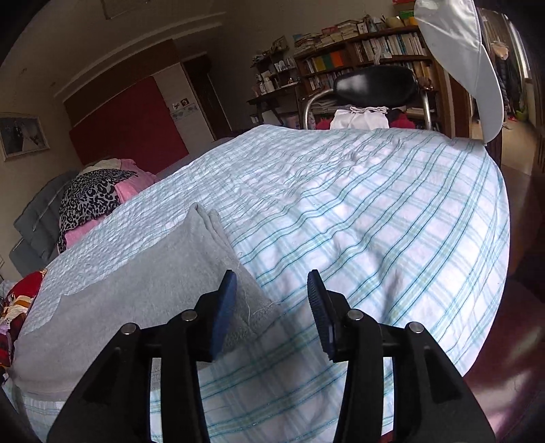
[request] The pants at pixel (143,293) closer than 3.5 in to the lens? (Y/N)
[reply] N
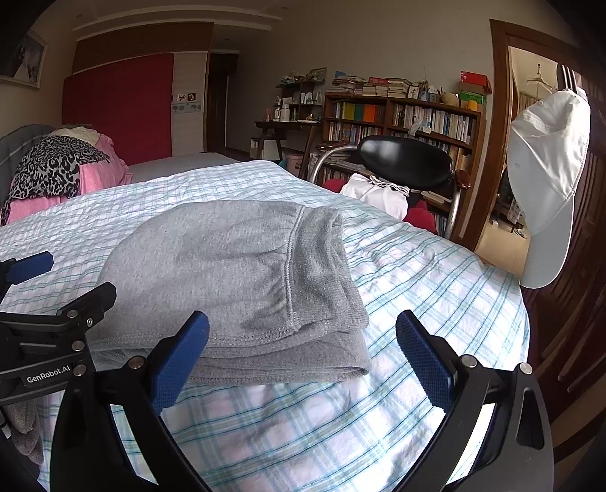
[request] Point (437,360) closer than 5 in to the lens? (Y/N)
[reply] Y
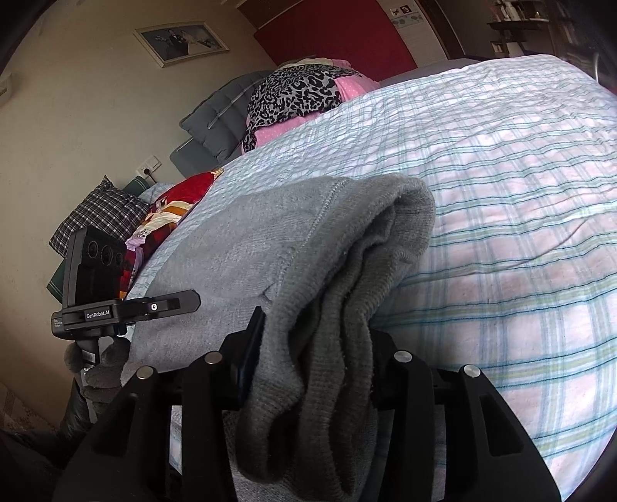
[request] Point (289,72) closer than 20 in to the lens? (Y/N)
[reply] N
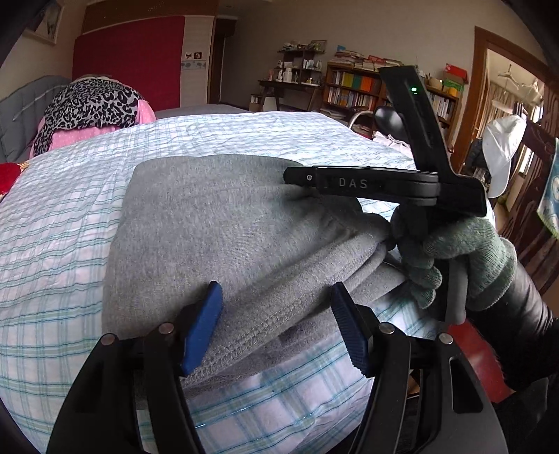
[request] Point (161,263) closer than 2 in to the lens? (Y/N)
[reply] N
